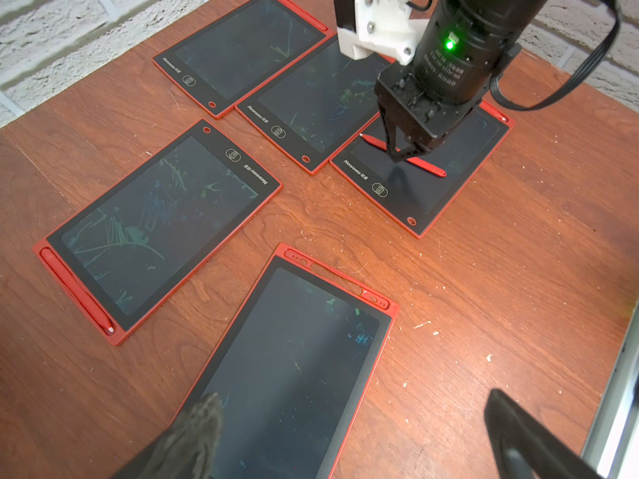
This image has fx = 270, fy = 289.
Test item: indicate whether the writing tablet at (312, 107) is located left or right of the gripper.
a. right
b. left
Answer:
b
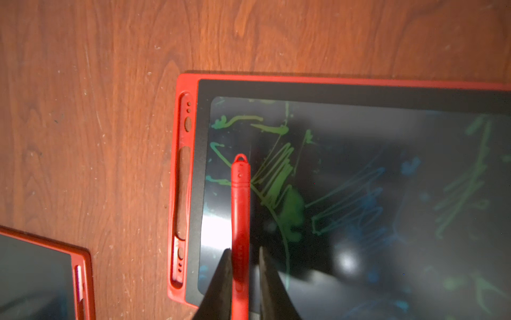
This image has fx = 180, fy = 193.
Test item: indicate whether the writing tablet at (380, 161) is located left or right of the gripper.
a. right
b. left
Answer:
a
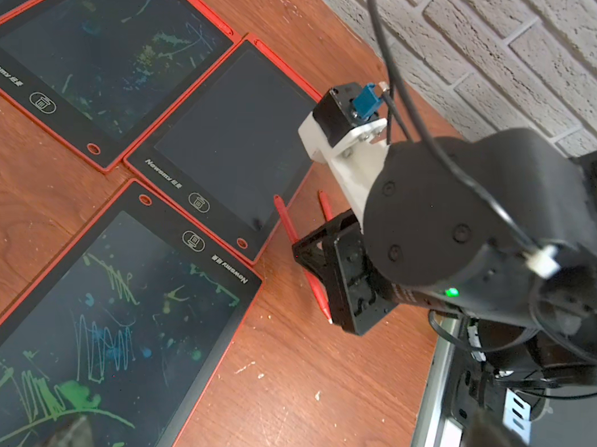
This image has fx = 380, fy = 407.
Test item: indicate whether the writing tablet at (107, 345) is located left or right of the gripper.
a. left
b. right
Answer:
a
